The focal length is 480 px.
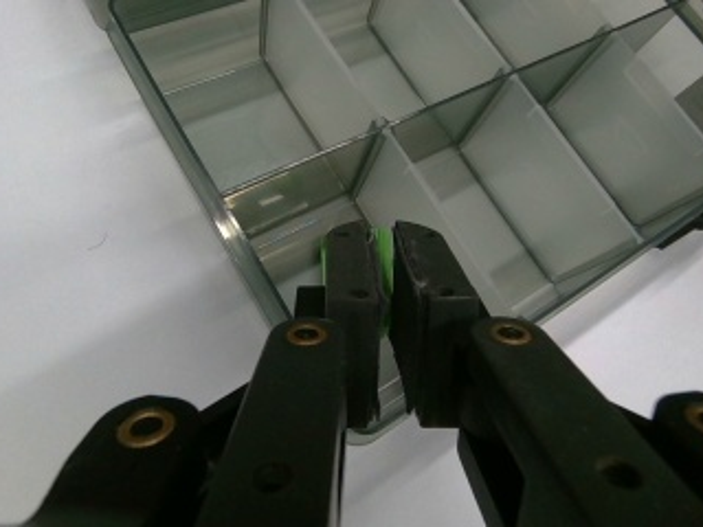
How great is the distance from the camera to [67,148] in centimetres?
15.0

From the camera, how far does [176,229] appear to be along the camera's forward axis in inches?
5.85

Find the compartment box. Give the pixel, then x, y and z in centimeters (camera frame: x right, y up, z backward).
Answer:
(589, 132), at (9.3, 5.1, -18.5)

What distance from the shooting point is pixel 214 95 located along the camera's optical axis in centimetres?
16.6

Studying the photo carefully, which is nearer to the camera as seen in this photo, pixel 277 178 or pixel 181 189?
pixel 277 178

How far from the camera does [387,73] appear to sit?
186 millimetres

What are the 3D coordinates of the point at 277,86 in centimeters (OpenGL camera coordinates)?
(-2.7, 6.4, -17.3)

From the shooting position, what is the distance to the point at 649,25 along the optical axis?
175mm

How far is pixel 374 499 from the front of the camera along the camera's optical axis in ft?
0.440

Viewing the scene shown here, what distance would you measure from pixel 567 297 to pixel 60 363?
140 mm

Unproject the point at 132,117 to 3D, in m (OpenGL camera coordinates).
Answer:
(-0.073, 0.049, -0.158)

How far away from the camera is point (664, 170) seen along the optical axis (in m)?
0.166

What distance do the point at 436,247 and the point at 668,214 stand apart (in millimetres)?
120

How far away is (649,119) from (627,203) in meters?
0.034

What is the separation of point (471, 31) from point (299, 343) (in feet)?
0.404

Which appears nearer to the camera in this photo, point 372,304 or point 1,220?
point 372,304

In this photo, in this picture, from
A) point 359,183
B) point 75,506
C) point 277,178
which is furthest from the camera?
point 359,183

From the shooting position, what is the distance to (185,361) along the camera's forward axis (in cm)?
13.6
